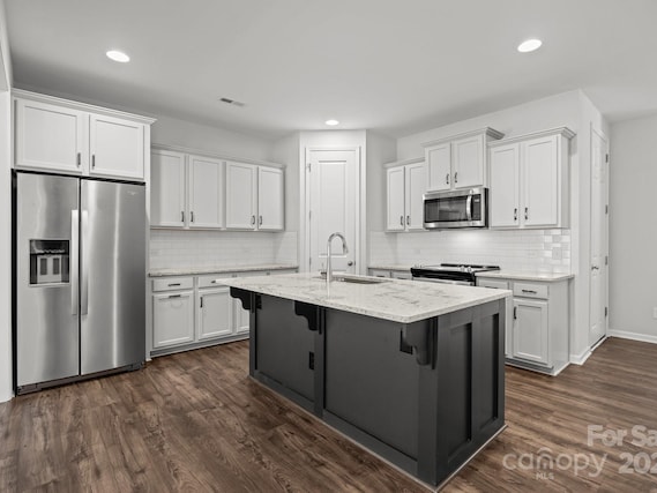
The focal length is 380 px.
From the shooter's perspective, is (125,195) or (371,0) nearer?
(371,0)

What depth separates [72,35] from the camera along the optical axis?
281cm

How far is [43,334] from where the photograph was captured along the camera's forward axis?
3.15 m

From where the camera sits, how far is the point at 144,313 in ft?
12.2

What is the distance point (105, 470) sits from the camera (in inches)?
80.9

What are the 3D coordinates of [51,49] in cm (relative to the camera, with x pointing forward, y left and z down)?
(302, 217, -155)

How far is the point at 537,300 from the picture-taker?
341cm

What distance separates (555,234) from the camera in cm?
385

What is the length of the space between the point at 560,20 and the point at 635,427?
275cm

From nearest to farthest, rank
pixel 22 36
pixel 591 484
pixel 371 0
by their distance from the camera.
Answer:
pixel 591 484, pixel 371 0, pixel 22 36

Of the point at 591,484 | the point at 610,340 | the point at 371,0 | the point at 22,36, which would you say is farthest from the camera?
the point at 610,340

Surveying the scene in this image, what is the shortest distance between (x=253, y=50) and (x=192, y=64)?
0.62 metres

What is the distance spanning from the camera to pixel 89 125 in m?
3.45

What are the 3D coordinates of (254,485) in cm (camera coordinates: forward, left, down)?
(191, 37, 120)

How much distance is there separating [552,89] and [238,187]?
3693 mm

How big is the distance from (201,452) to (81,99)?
3791mm

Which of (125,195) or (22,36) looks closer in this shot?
(22,36)

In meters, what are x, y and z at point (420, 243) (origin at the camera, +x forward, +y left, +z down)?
(5.21, -1.28, -0.05)

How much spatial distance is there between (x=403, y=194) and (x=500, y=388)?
3138 mm

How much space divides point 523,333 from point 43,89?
17.1 ft

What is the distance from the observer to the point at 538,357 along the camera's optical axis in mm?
3413

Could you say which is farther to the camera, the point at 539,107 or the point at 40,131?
the point at 539,107

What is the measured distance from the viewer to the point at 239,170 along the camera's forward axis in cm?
495
